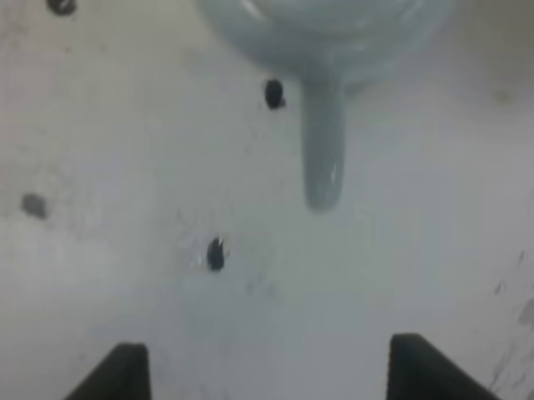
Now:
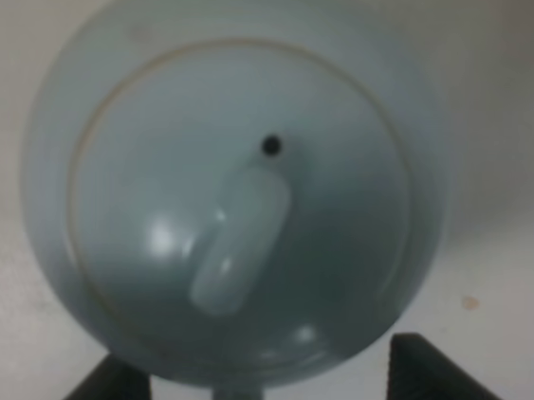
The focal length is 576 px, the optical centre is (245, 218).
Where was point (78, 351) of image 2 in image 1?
[172, 148]
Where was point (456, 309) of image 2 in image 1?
[490, 112]
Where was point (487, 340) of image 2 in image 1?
[516, 141]
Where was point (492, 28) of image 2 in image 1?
out of view
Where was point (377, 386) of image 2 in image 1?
[418, 183]
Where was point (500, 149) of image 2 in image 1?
out of view
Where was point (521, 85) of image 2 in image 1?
out of view
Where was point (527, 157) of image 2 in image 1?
out of view
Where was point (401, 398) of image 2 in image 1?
on the gripper
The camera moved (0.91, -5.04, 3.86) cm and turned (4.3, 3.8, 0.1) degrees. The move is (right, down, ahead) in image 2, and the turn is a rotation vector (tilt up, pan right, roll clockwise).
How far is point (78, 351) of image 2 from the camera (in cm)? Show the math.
Same point in image 1: (172, 148)
Lens distortion: small
Corrected for the turn = (172, 148) rotated by (-4.3, -3.8, -0.1) degrees = (133, 191)
Shift in y = 191 - 351 = -160 px
Pixels from centre = 191 - 218 = -27 px
Depth = (focal length × move down - pixels from centre × move ahead) / shift = (576 × (-5.04) - (-27) × 3.86) / (-160) = (-2903.04 - (-104.22)) / (-160) = -2798.82 / (-160) = 17.5 cm
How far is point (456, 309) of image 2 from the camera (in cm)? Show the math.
Same point in image 1: (490, 112)
Lens distortion: small
Corrected for the turn = (490, 112) rotated by (-4.3, -3.8, -0.1) degrees = (444, 158)
Shift in y = 158 - 309 = -151 px
Pixels from centre = 158 - 218 = -60 px
Depth = (focal length × move down - pixels from centre × move ahead) / shift = (576 × (-5.04) - (-60) × 3.86) / (-151) = (-2903.04 - (-231.6)) / (-151) = -2671.44 / (-151) = 17.7 cm
